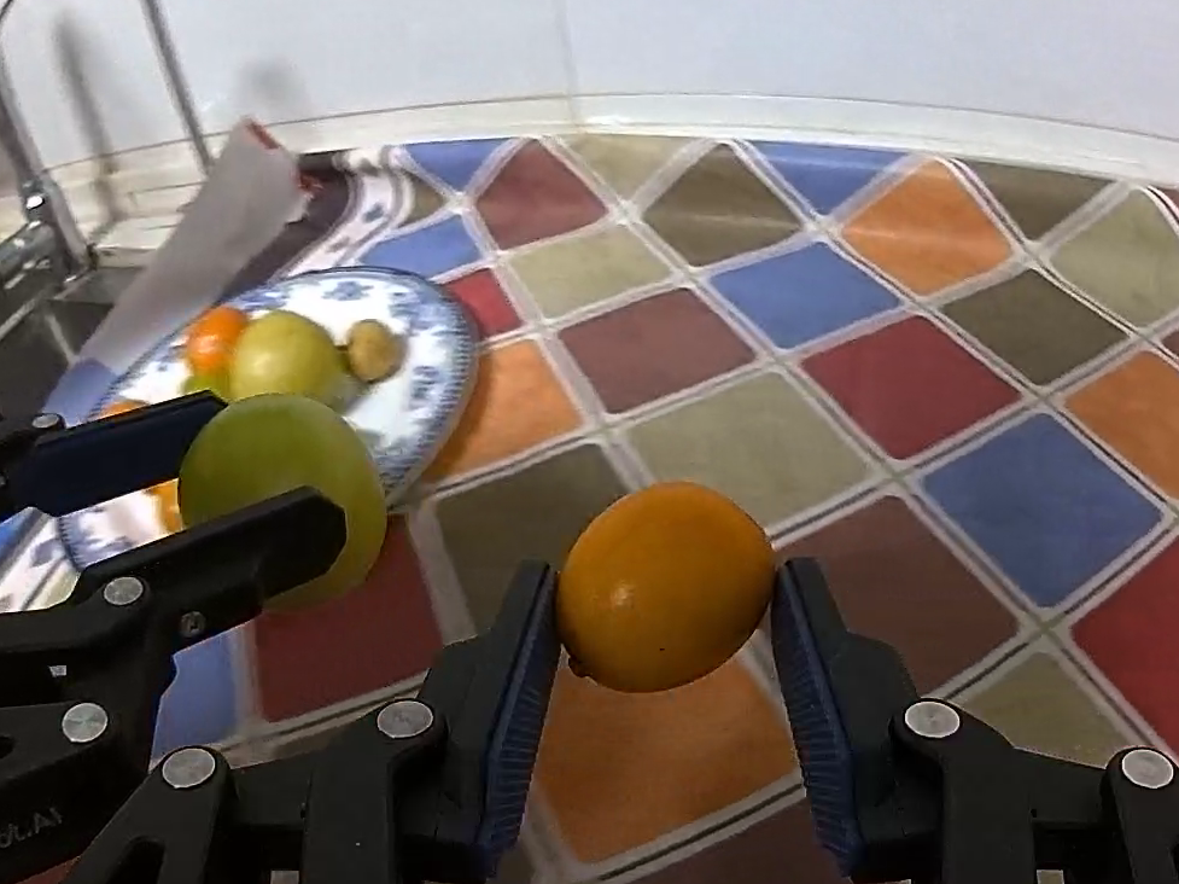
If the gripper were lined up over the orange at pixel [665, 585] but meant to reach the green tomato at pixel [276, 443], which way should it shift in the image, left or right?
Left
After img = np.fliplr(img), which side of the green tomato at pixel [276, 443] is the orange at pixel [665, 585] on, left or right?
Left
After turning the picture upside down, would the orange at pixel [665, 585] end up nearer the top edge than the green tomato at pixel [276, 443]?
Yes
